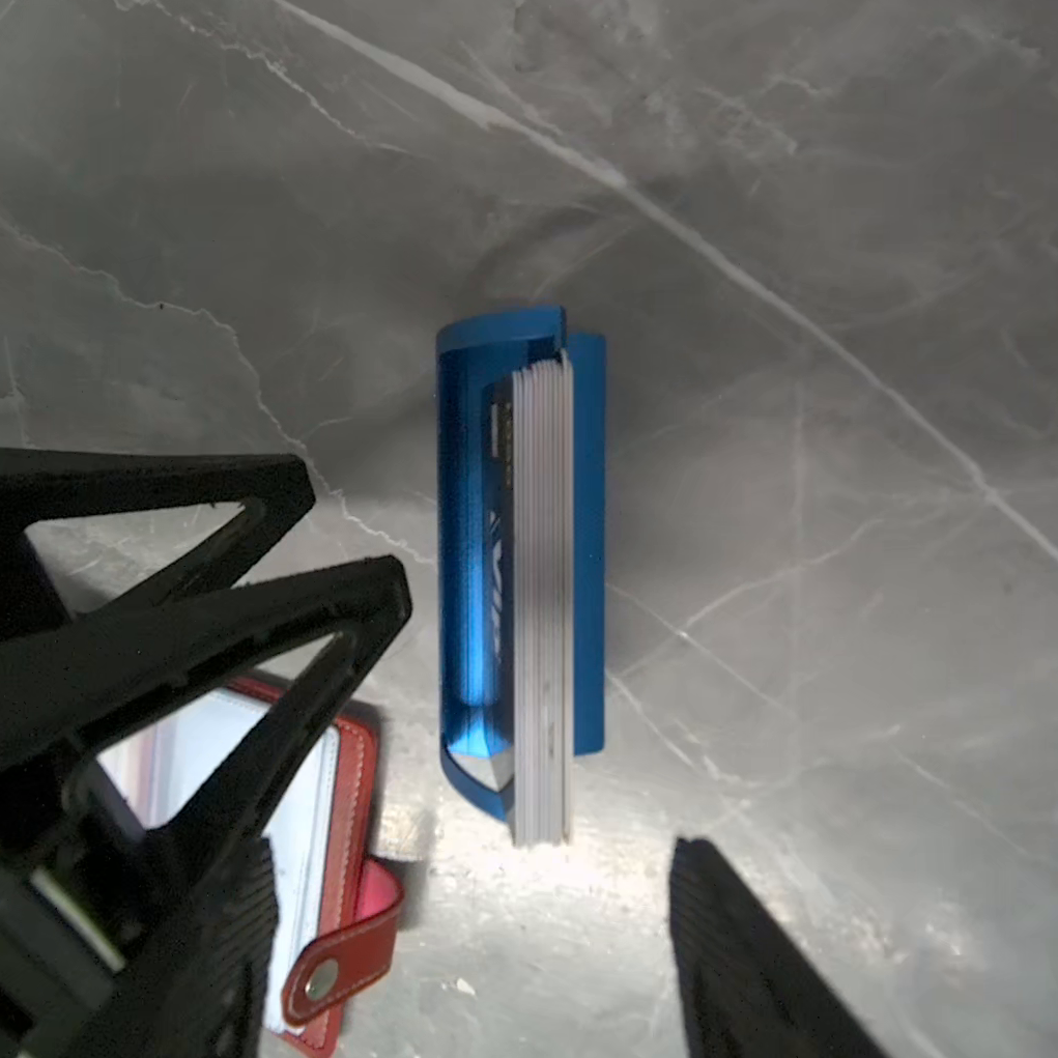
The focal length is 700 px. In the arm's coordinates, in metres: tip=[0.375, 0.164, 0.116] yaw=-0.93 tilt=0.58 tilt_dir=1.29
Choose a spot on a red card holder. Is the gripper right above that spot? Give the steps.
Red card holder: pixel (347, 958)
Where the gripper would land: (533, 760)
Gap right in the image ≈ -0.064 m
Gap up in the image ≈ -0.076 m
Image right, in the arm's axes = (cos(yaw), sin(yaw)) = (cos(-0.93), sin(-0.93)) = (0.598, -0.802)
Image up, in the arm's axes = (-sin(yaw), cos(yaw)) = (0.802, 0.598)
Move = gap right × image right + gap up × image up = -0.064 × (0.598, -0.802) + (-0.076) × (0.802, 0.598) = (-0.099, 0.006) m
New position = tip + move = (0.375, 0.164) + (-0.099, 0.006) = (0.276, 0.170) m
Length of the move = √((-0.099)² + 0.006²) = 0.099 m
Lined up (within 0.02 m)? 0.099 ≥ 0.02, so no
